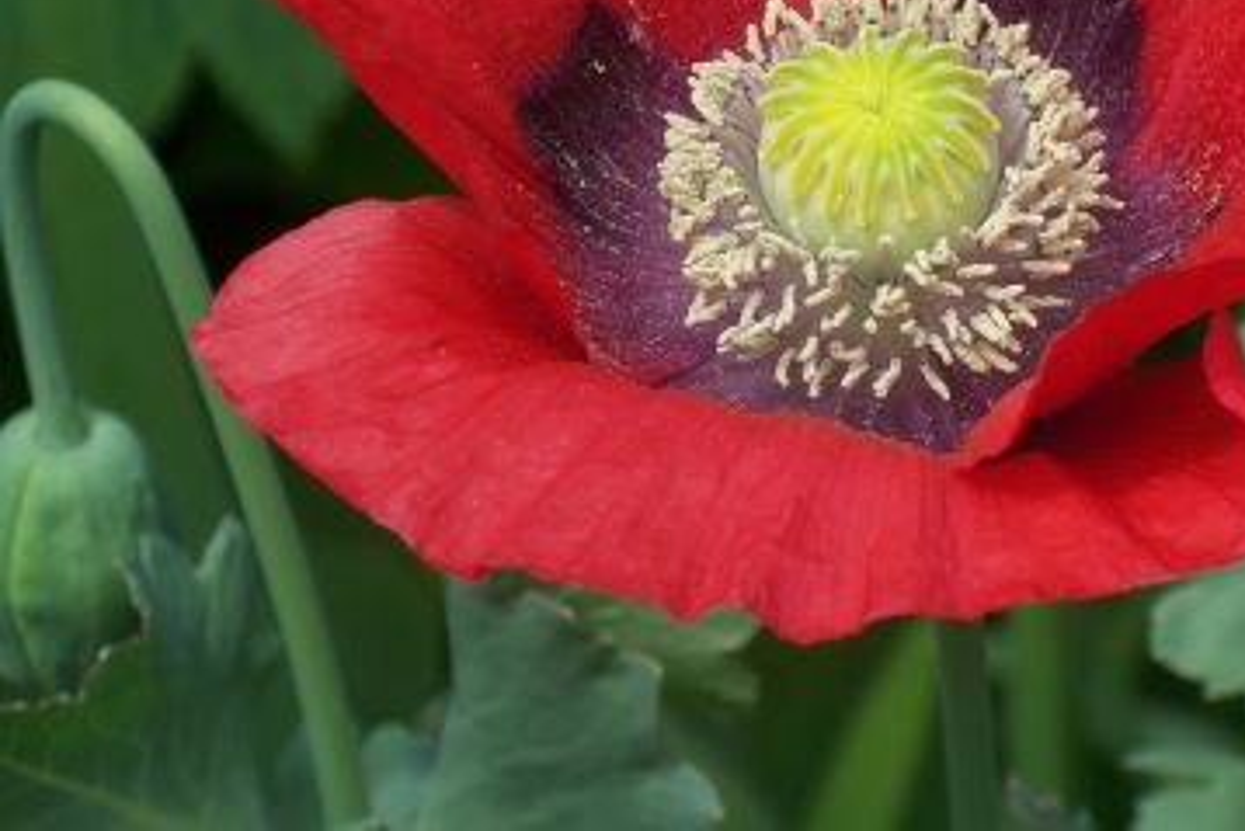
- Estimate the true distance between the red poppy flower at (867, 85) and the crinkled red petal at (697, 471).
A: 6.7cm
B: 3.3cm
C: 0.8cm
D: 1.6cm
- A: 6.7cm
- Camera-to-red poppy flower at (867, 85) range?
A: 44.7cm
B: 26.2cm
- A: 44.7cm
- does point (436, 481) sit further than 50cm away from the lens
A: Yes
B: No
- B: No
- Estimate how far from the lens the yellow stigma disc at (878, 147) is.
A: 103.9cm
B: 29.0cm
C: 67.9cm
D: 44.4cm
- D: 44.4cm
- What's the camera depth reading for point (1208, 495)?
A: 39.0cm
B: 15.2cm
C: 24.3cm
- A: 39.0cm
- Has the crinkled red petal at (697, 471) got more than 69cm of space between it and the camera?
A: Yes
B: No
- B: No
